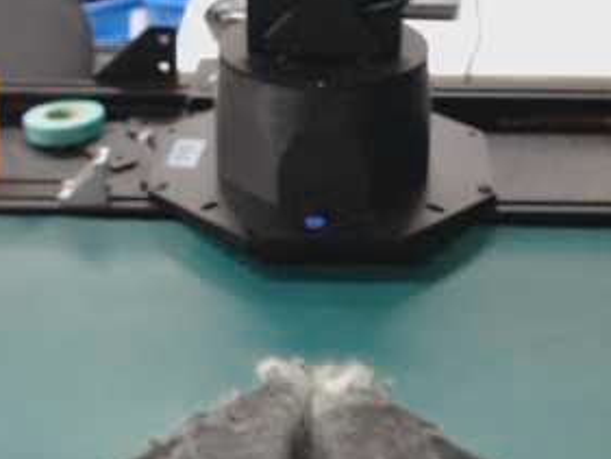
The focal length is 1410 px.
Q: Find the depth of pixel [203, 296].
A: 754 mm.
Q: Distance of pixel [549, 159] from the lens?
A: 872 mm.
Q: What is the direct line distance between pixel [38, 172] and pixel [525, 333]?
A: 311 mm.
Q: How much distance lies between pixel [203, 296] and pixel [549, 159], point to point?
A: 248 mm.
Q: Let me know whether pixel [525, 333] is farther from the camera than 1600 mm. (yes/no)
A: No.
